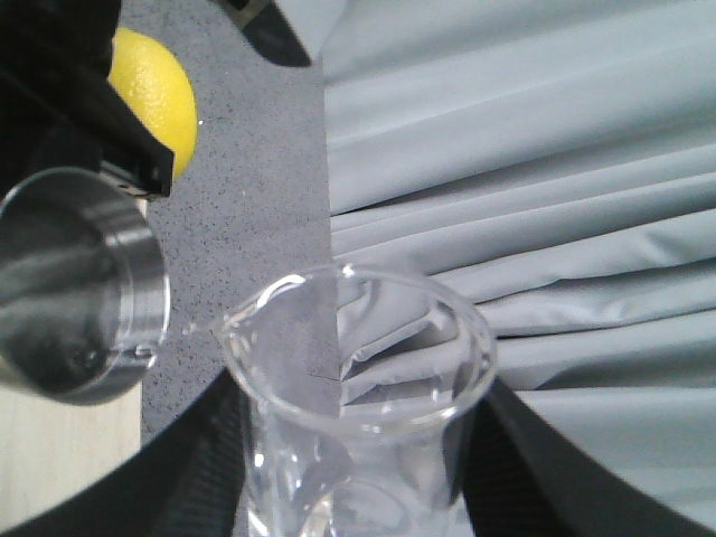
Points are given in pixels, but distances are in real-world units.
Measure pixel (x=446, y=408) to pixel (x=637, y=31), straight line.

Approx. 69.0cm

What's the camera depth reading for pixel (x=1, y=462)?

Approx. 23.4cm

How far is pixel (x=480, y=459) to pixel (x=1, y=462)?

Approx. 22.6cm

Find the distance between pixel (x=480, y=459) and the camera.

Approx. 10.0cm

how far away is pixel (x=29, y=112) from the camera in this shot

Approx. 13.8cm

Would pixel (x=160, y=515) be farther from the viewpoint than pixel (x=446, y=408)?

Nope

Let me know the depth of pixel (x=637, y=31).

Approx. 64.3cm

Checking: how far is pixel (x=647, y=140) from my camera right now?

Approx. 59.9cm

